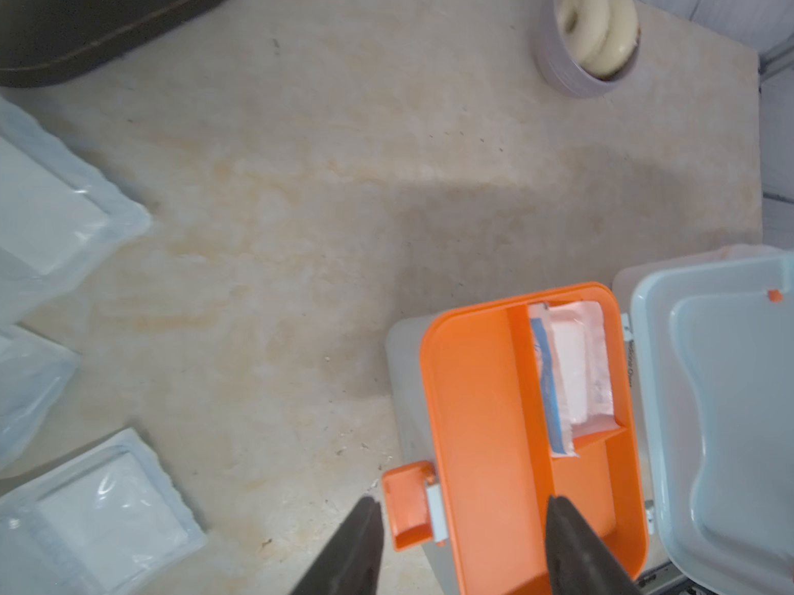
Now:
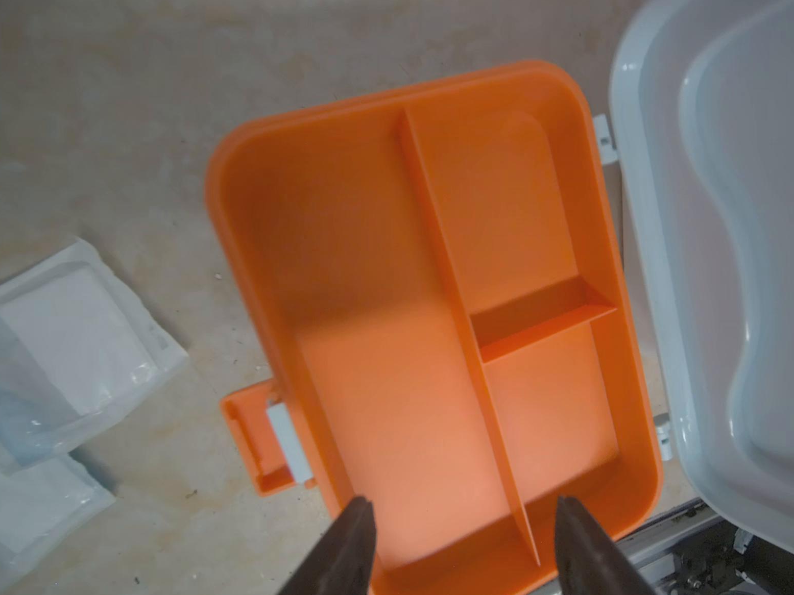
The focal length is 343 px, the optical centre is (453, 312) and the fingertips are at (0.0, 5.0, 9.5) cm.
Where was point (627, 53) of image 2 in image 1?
[641, 290]
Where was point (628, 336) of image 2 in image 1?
[632, 446]
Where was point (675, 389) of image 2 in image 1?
[658, 485]
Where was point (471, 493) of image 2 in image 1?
[527, 552]
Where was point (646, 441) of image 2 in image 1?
[639, 518]
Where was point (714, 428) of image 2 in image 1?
[681, 513]
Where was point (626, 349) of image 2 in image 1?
[631, 455]
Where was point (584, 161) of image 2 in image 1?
[616, 339]
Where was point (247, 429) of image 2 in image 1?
[395, 500]
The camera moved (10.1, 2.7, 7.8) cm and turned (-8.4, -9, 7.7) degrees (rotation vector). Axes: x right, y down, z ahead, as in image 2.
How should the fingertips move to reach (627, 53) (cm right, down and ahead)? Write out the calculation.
Same point in image 1: (641, 290)
Lens distortion: small, but non-square pixels can throw off triangulation
Estimated depth ≈ 12.8 cm
Right of the camera ≈ 6.5 cm
Down from the camera ≈ -9.1 cm
Offset = (right, down, depth) − fingertips = (6.5, -9.1, 12.8) − (0.0, 5.0, 9.5) = (6.5, -14.1, 3.3) cm
Between the fingers? no
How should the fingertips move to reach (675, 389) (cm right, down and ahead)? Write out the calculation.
Same point in image 1: (658, 485)
Lens distortion: small
With the camera's turn undone = (658, 485) rotated by (8.4, 9, -7.7) degrees = (744, 409)
Disparity in x = 744 − 675 = 69 px
Pixels from centre = 744 − 453 = 291 px
Depth = (focal length × move right − pixels from centre × move ahead) ÷ disparity = (343 × 10.1 − 291 × 7.8) ÷ 69 = (3464.3 − 2269.8) ÷ 69 = 1194.5 ÷ 69 = 17.3 cm
Right of the camera ≈ 11.2 cm
Down from the camera ≈ 3.5 cm
Offset = (right, down, depth) − fingertips = (11.2, 3.5, 17.3) − (0.0, 5.0, 9.5) = (11.2, -1.5, 7.8) cm
Between the fingers? no
